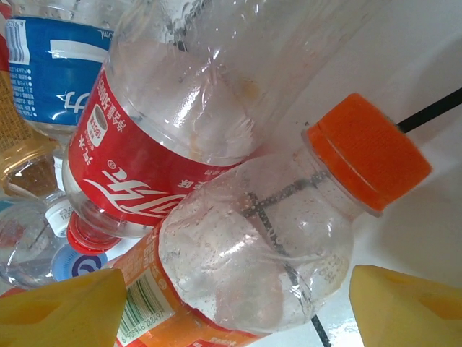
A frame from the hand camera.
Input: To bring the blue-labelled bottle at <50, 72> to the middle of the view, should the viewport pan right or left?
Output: left
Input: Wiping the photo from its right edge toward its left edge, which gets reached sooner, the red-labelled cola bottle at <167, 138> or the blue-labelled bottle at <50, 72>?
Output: the red-labelled cola bottle
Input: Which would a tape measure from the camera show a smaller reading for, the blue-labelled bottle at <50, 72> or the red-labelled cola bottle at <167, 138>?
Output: the red-labelled cola bottle
